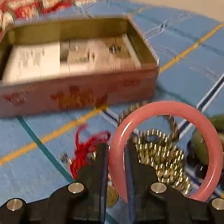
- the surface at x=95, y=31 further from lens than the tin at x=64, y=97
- yes
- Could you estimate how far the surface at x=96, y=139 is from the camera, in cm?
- ~19.1 cm
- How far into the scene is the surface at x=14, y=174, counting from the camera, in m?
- ~0.158 m
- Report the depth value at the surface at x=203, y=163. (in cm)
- ~16.1 cm
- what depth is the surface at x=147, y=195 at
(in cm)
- ~7.9 cm
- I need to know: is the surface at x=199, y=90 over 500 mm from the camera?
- no
